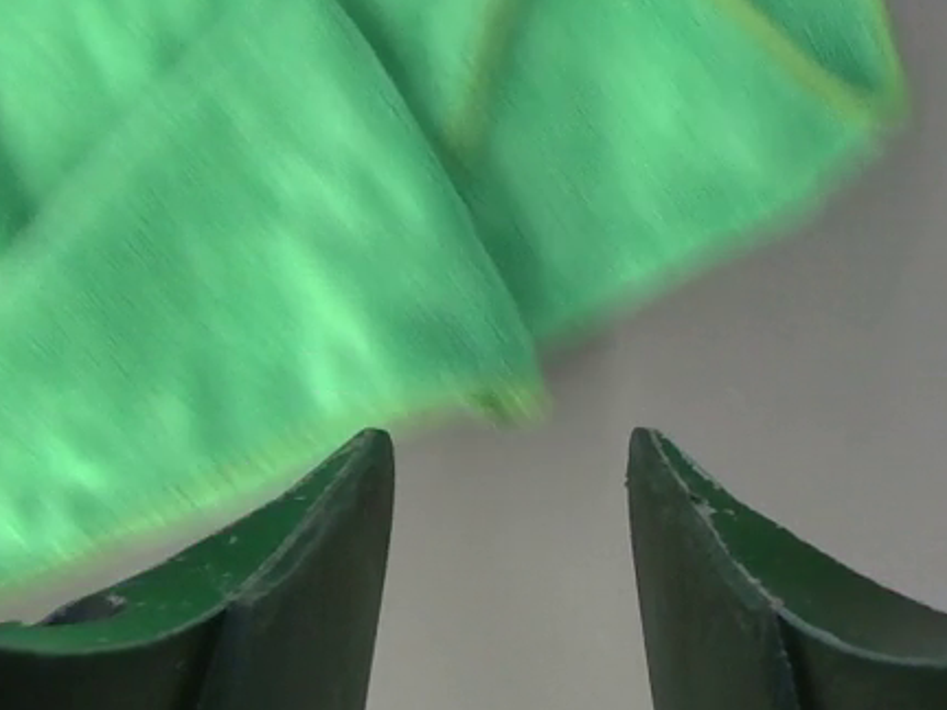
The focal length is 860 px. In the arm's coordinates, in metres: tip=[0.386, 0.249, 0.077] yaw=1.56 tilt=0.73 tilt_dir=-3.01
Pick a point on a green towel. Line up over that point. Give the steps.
Green towel: at (255, 117)
Spot straight below the gripper: (542, 379)
Offset right in the image ≈ -0.068 m
Offset up in the image ≈ 0.060 m
Image right, in the arm's axes = (cos(yaw), sin(yaw)) = (cos(1.56), sin(1.56)) = (0.011, 1.000)
Image up, in the arm's axes = (-sin(yaw), cos(yaw)) = (-1.000, 0.011)
Move = offset right × image right + offset up × image up = -0.068 × (0.011, 1.000) + 0.060 × (-1.000, 0.011) = (-0.061, -0.067) m
New position = tip + move = (0.386, 0.249) + (-0.061, -0.067) = (0.325, 0.182) m
Length of the move = √((-0.061)² + (-0.067)²) = 0.091 m
Lined up before moving (within 0.02 m)? 0.091 ≥ 0.02, so no
